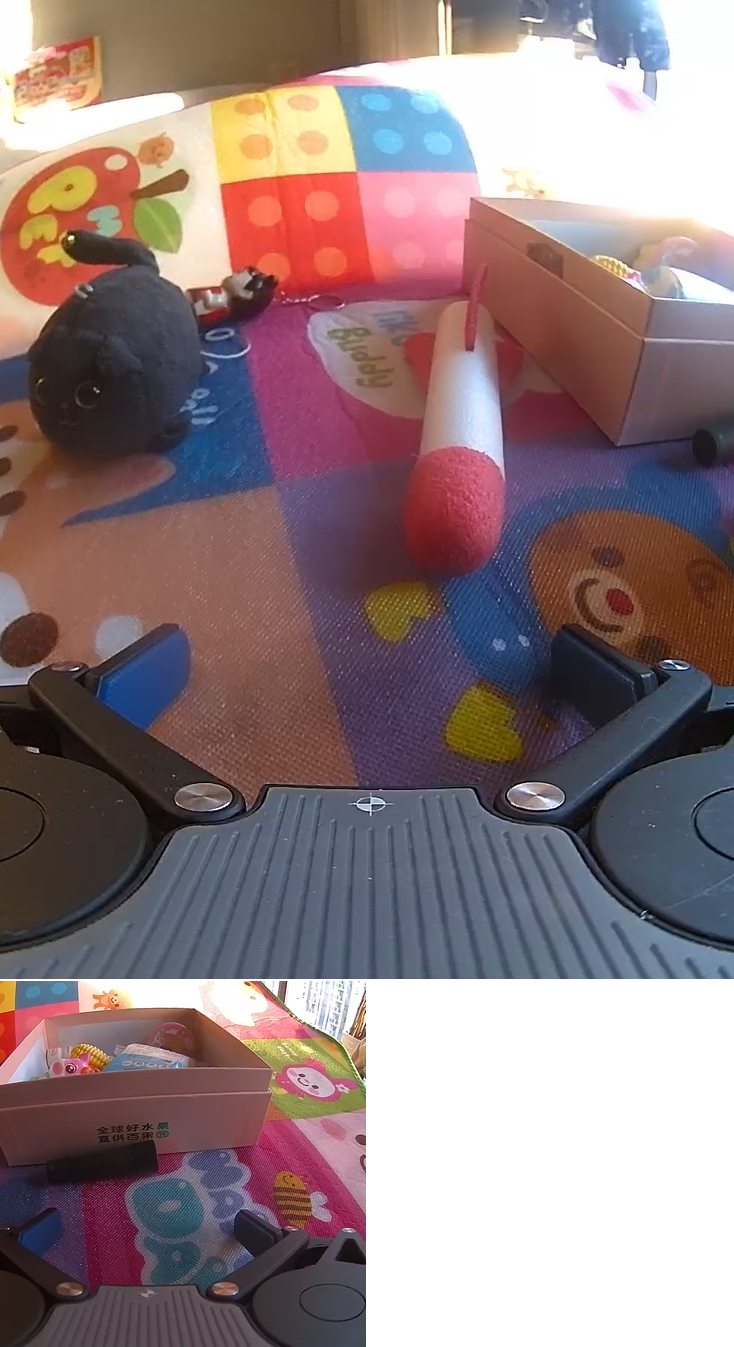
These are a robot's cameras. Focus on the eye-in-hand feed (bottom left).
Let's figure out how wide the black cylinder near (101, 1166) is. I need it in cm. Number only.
2
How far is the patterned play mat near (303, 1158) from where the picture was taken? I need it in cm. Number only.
19
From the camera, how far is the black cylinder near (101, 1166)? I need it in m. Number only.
0.17
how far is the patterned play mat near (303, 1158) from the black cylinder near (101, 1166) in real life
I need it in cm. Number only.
16
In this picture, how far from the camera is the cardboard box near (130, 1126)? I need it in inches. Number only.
7
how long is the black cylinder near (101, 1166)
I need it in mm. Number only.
75
